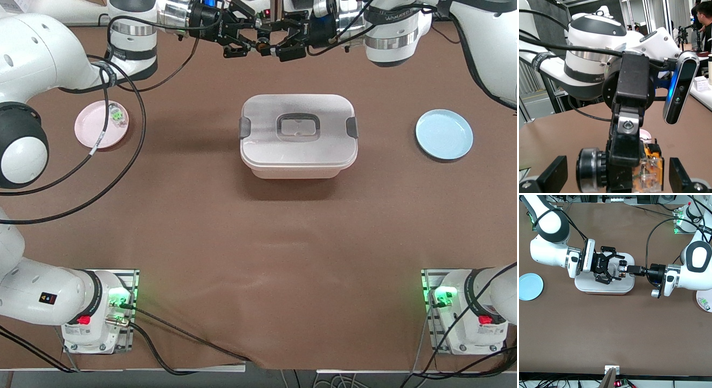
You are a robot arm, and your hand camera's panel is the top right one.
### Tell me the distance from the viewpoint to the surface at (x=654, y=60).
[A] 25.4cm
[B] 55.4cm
A

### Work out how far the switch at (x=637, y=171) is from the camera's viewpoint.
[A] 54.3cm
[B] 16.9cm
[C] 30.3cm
B

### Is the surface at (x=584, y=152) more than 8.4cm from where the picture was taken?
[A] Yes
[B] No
A

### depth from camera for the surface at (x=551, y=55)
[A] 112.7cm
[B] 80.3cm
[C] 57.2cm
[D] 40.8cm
D

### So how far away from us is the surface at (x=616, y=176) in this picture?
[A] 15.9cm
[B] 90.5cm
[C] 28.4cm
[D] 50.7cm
A

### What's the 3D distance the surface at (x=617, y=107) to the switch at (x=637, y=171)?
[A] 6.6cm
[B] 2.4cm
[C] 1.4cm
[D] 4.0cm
A

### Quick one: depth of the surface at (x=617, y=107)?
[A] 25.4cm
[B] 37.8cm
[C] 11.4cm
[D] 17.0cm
D

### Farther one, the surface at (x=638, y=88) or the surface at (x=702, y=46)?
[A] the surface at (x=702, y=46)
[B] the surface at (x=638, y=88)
A

